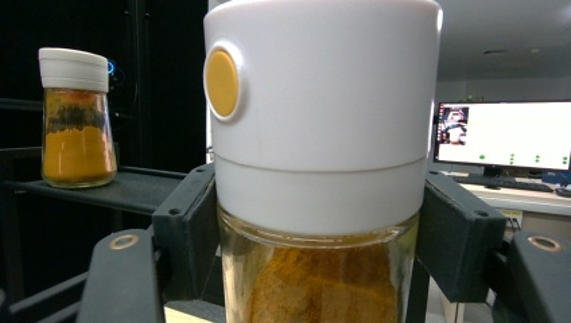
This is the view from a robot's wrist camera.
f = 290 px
<question>If I drag the monitor at pixel (494, 135) straight toward the jar at pixel (78, 151), which way does it move in the image, right or left?</question>
<answer>Left.</answer>
<question>From the camera's angle, does the white lid at pixel (72, 69) head right if it's pushed away from the monitor at pixel (494, 135)?</question>
<answer>No.</answer>
<question>Which statement about distance from the camera is true: the jar at pixel (78, 151) is nearer or the monitor at pixel (494, 135) is nearer?</question>
<answer>The jar is nearer.</answer>
<question>In a coordinate system for this image where y increases upward, would the jar at pixel (78, 151) get a lower y value than the white lid at pixel (72, 69)?</question>
<answer>Yes.</answer>
<question>Moving sideways at a steady speed, the jar at pixel (78, 151) would exit the picture quickest by heading which way, left or right?</question>
<answer>Left.</answer>
<question>After a quarter turn clockwise of the image, which of the white lid at pixel (72, 69) or the jar at pixel (78, 151) lies closer to the right edge?</question>
<answer>The white lid.</answer>
